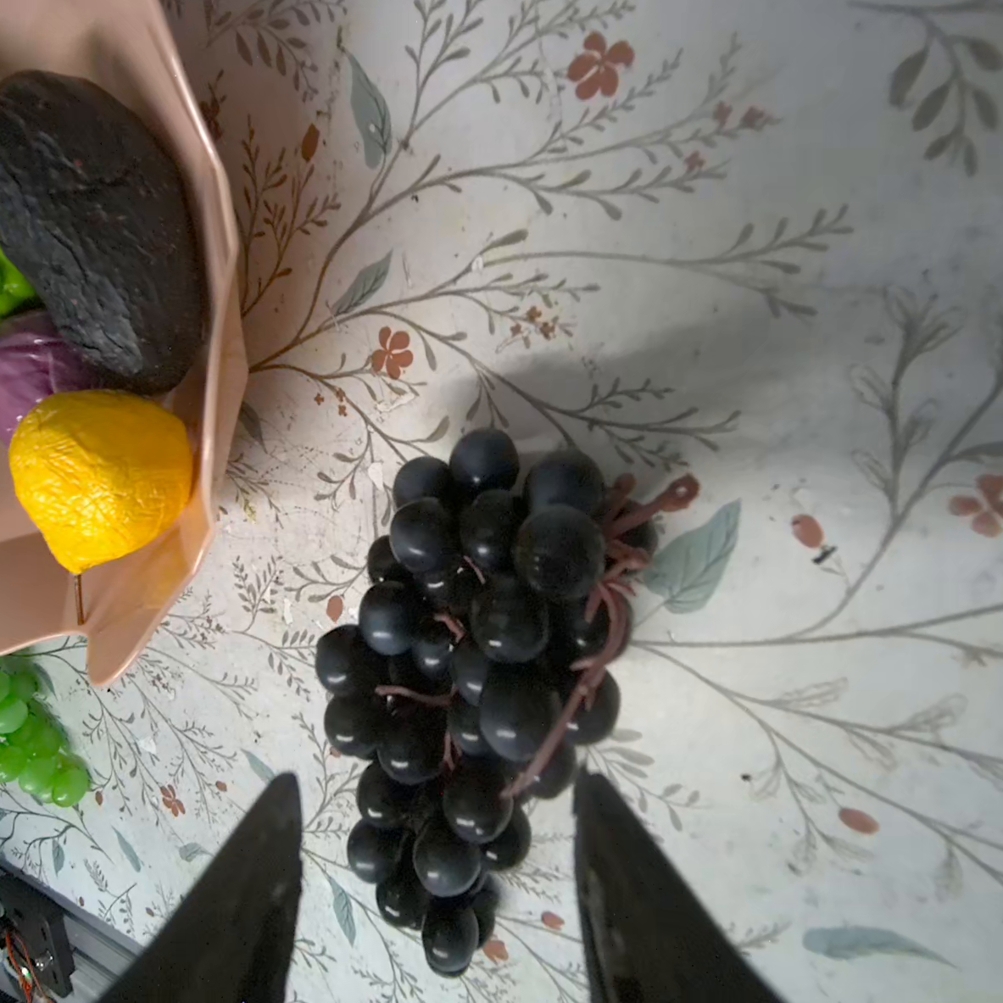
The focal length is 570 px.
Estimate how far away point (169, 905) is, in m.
0.328
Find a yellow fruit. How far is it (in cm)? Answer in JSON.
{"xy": [100, 457], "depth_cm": 17.1}
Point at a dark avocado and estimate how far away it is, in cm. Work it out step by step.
Location: (83, 192)
Opposite edges: (25, 276), (179, 171)
Size in pixels = √((179 - 25)² + (276 - 171)²) = 186 px
Real size ≈ 5.5 cm
Distance = focal length · real size / size in pixels = 570 · 5.5 / 186 = 16.9 cm
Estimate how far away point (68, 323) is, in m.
0.178
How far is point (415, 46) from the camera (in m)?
0.162
